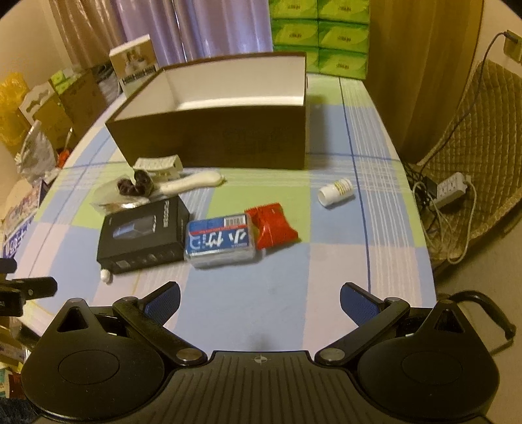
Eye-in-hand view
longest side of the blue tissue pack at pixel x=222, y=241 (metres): 0.083
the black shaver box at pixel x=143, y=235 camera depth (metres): 0.279
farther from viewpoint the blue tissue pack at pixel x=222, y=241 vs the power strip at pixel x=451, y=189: power strip
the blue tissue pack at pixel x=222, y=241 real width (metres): 0.058
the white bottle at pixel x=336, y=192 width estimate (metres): 0.027
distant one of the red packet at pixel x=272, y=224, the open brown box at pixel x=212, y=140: open brown box
